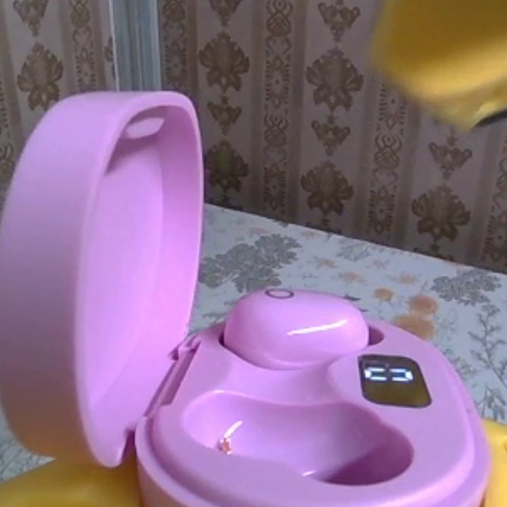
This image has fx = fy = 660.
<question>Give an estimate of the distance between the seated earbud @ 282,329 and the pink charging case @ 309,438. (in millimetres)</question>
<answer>18 mm.</answer>
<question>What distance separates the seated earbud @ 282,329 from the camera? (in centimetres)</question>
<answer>9.6 cm.</answer>
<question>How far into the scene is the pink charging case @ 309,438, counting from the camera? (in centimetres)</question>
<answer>8.3 cm.</answer>
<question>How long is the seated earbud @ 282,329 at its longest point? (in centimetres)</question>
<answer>2.2 cm.</answer>
